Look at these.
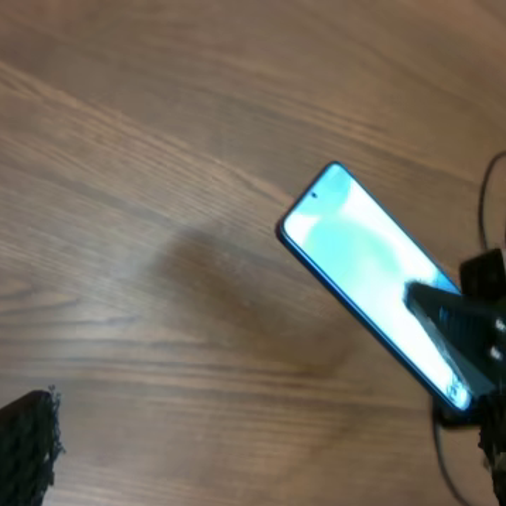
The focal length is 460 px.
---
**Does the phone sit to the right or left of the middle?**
right

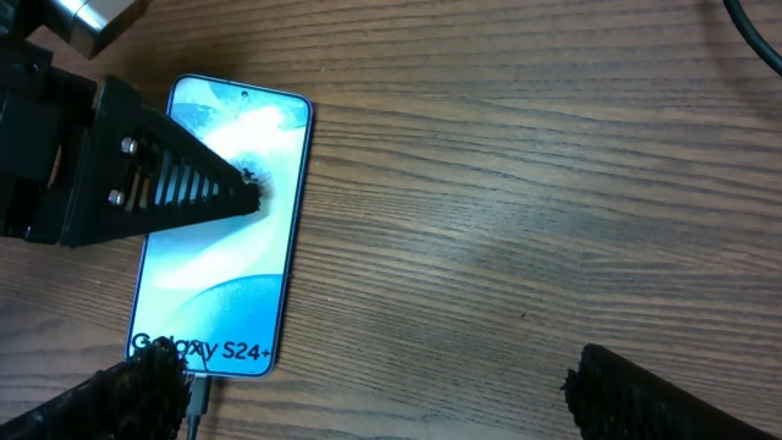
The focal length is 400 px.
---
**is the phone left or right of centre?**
left

